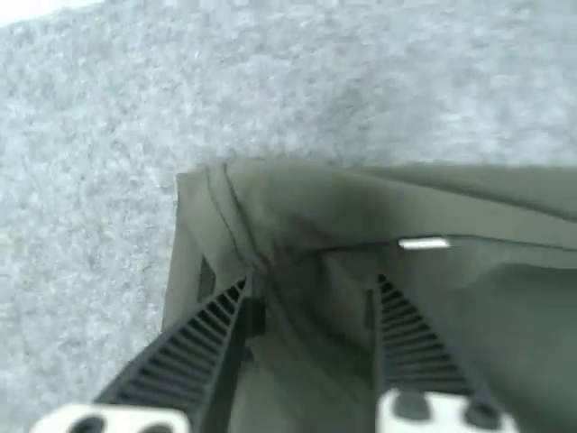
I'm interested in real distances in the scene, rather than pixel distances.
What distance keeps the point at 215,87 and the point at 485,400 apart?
0.523 ft

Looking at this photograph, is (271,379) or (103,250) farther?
(103,250)

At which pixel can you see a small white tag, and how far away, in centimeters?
(425, 243), 15.2 centimeters

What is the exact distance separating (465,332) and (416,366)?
2.50 inches

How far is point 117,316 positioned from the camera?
157 millimetres

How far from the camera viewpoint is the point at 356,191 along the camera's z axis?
155 millimetres

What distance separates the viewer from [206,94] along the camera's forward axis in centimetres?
18.4

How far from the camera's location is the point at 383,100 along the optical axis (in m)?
0.181

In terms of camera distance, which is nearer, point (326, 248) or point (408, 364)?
point (408, 364)

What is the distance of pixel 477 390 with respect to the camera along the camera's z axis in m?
0.080

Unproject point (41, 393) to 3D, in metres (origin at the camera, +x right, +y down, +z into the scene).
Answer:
(-0.090, 0.064, 0.149)

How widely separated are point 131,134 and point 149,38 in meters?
0.051

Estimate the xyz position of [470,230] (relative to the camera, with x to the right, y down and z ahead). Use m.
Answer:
(0.067, 0.005, 0.151)

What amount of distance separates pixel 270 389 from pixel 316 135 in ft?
0.338

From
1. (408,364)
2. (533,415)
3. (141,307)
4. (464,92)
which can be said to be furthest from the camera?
(464,92)

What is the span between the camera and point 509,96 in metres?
0.180

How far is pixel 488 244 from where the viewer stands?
15.0 cm

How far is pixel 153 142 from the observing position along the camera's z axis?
17.8cm
